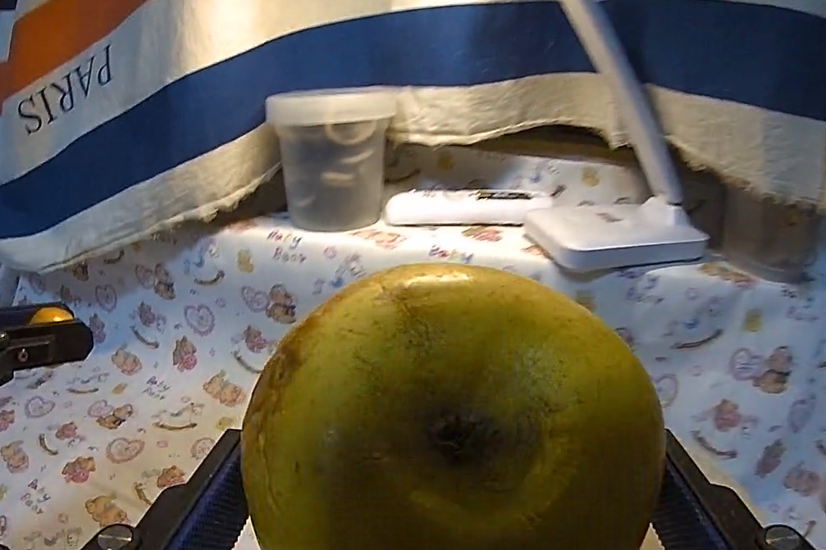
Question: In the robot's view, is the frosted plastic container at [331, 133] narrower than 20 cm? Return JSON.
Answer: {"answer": true}

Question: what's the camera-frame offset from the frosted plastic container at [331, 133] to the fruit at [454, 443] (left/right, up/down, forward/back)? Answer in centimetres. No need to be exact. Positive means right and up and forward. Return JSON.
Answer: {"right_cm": 9, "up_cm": -14, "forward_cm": -27}

